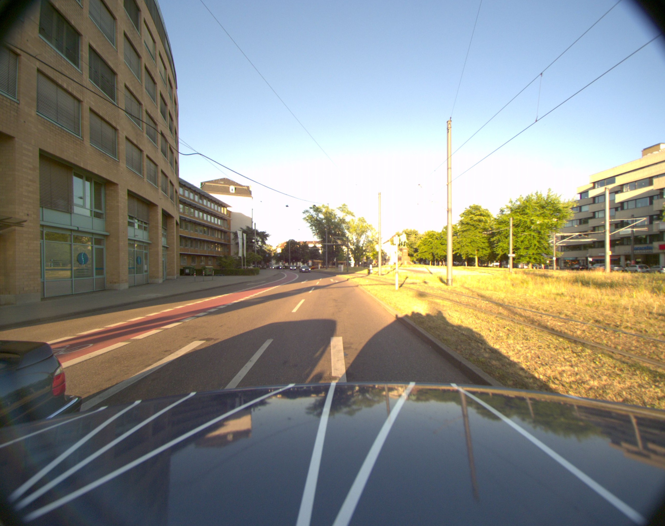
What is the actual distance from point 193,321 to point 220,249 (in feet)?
174

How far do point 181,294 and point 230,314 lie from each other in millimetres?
8572

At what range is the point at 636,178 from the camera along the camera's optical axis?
163 ft

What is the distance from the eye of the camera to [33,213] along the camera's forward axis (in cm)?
1008

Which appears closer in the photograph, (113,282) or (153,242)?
(113,282)

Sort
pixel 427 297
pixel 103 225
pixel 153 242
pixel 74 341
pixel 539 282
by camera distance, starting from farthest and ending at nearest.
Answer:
1. pixel 153 242
2. pixel 539 282
3. pixel 103 225
4. pixel 427 297
5. pixel 74 341

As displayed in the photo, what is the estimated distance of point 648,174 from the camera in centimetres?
4782

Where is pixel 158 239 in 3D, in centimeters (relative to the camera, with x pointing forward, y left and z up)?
(2024, 1521, 227)

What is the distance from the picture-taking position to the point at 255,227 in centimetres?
5408

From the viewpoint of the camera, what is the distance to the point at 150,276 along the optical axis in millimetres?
20069

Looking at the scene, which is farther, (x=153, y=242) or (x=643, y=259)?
(x=643, y=259)

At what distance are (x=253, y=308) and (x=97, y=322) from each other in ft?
16.2

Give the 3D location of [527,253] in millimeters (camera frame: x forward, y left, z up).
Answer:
(49911, -41502, 2544)

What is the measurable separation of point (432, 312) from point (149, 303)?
13274 millimetres

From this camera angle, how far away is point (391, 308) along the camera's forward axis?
817 centimetres

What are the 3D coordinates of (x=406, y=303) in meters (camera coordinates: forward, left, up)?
(9.36, -2.89, -1.51)

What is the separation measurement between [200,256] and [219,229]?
9819 millimetres

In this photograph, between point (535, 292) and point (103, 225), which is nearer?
point (535, 292)

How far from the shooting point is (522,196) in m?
48.5

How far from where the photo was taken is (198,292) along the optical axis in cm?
1629

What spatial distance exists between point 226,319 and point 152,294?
986 cm

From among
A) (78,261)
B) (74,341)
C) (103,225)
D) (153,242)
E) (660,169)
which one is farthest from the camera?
(660,169)

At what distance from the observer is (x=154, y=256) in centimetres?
2013
